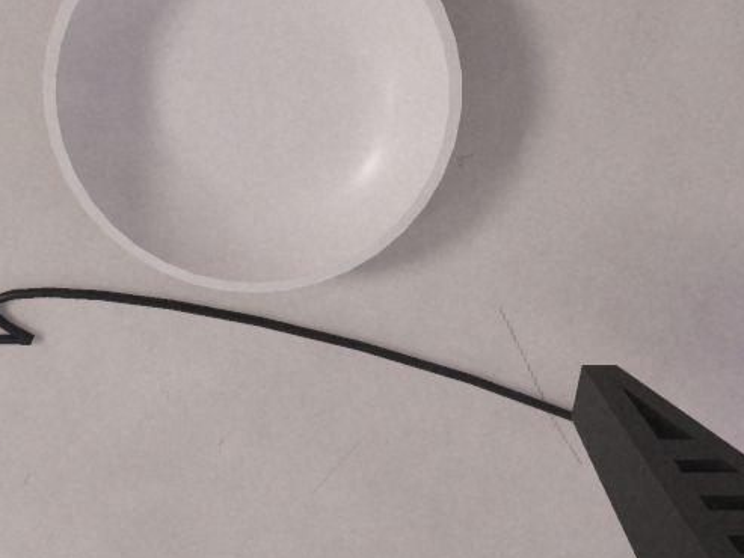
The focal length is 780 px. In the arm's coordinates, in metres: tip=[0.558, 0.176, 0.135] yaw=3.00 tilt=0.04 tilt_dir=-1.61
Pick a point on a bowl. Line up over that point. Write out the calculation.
Bowl: at (252, 88)
Where the gripper would land: (233, 128)
Gap right in the image ~ 0.006 m
Gap up in the image ~ 0.011 m
Image right, in the arm's axes = (cos(yaw), sin(yaw)) = (cos(3.00), sin(3.00)) = (-0.990, 0.141)
Image up, in the arm's axes = (-sin(yaw), cos(yaw)) = (-0.141, -0.990)
Move = gap right * image right + gap up * image up = 0.006 * (-0.990, 0.141) + 0.011 * (-0.141, -0.990) = (-0.007, -0.010) m
New position = tip + move = (0.558, 0.176) + (-0.007, -0.010) = (0.551, 0.166) m
Length of the move = sqrt((-0.007)**2 + (-0.010)**2) = 0.012 m
Lined up to begin with (within 0.02 m)? 0.012 < 0.02, so yes
